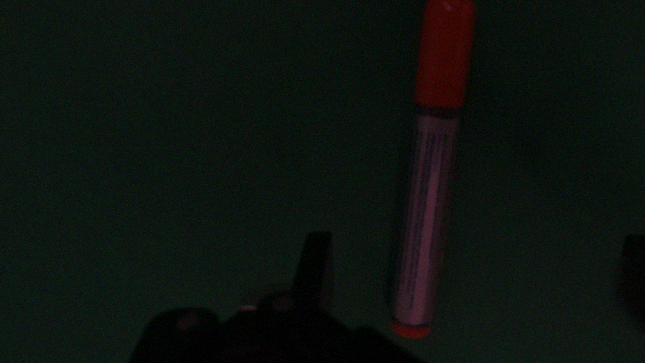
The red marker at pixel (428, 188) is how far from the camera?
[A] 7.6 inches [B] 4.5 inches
A
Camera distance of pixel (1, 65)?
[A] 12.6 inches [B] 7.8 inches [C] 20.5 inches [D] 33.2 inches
B
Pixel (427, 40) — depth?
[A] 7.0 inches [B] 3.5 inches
A
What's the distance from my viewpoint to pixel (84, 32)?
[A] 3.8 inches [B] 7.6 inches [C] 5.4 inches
B
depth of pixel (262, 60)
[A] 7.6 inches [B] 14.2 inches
A
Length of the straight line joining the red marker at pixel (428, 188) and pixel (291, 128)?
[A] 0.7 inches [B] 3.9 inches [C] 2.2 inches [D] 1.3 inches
C
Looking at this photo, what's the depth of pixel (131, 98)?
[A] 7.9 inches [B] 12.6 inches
A
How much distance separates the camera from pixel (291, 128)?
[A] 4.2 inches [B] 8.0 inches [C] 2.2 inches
B
